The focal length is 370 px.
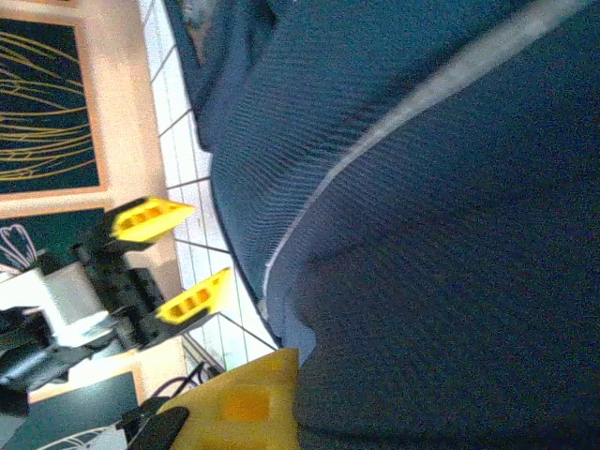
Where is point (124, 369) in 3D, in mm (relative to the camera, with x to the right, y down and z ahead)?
(-369, 296, 772)

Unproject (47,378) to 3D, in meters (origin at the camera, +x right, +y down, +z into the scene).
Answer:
(-0.210, 0.124, 0.305)

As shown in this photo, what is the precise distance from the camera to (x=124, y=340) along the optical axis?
28.8 centimetres

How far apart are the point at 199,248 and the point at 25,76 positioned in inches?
18.28

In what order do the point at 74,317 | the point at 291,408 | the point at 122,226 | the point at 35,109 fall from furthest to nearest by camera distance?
the point at 35,109 → the point at 122,226 → the point at 74,317 → the point at 291,408

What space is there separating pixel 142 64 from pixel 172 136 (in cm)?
25.6

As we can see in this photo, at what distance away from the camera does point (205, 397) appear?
0.066 m

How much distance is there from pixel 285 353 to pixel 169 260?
778 millimetres

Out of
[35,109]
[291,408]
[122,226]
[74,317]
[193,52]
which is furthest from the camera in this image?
[35,109]

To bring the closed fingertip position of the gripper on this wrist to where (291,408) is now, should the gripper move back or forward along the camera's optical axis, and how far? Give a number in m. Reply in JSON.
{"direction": "back", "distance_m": 0.030}

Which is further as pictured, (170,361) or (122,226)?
(170,361)

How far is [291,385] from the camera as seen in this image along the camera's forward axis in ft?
0.229

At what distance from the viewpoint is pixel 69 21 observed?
0.699 metres

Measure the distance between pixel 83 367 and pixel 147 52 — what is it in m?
0.625

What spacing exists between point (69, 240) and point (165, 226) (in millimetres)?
514

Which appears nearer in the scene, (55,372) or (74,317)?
(74,317)

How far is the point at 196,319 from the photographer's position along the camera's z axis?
291 mm

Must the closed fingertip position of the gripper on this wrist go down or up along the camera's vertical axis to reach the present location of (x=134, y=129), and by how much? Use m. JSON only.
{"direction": "up", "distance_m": 0.239}

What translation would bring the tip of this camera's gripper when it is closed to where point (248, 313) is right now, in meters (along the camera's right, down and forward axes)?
(-0.064, 0.069, 0.361)

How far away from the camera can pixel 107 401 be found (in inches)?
29.69

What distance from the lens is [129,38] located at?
0.750 metres

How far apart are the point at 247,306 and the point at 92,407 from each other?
0.529 metres

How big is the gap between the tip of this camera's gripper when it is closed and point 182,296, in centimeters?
22.2

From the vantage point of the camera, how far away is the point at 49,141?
69.0cm

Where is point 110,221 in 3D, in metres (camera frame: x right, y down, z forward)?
(-0.151, -0.006, 0.294)

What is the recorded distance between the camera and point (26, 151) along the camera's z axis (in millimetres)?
673

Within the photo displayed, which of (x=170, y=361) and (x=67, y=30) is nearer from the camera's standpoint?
(x=67, y=30)
